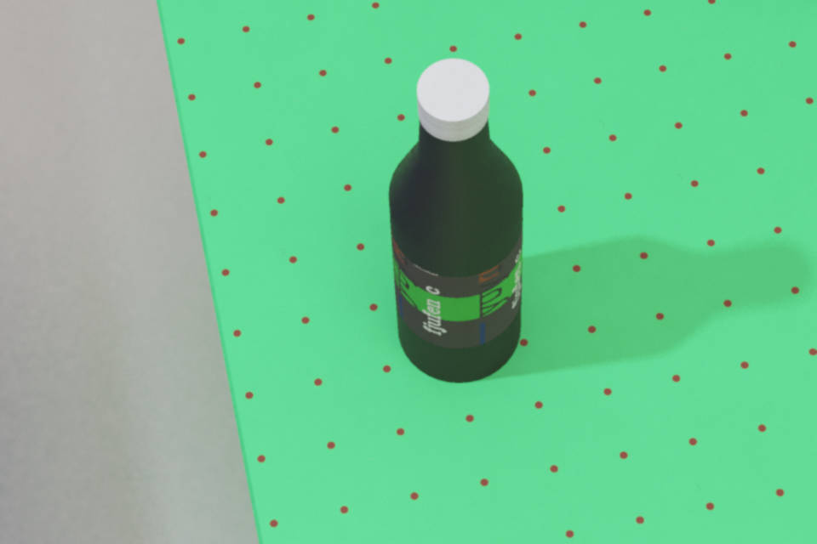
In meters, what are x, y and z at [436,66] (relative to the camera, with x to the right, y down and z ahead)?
(0.012, -0.086, 1.239)

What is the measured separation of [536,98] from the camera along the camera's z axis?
149.6cm

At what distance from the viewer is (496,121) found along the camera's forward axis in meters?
1.491

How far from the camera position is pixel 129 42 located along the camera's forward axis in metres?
2.243

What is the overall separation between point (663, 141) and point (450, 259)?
0.214 metres

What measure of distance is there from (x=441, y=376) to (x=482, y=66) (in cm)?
17.6

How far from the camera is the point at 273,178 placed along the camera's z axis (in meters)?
1.480

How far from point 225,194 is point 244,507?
2.065 feet

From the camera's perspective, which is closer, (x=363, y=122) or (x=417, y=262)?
(x=417, y=262)

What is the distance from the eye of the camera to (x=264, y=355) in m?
1.437

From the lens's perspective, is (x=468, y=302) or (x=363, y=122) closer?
(x=468, y=302)

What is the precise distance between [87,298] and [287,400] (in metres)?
0.744

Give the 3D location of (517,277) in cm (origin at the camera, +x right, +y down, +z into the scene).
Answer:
(5.0, 0.3, 136.6)

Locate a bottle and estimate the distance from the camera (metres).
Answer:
[456, 233], 1.295 metres

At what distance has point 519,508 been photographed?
4.586 ft

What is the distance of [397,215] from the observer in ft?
4.293

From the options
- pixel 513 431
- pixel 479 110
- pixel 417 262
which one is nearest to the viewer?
pixel 479 110

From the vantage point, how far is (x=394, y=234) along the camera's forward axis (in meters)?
1.327
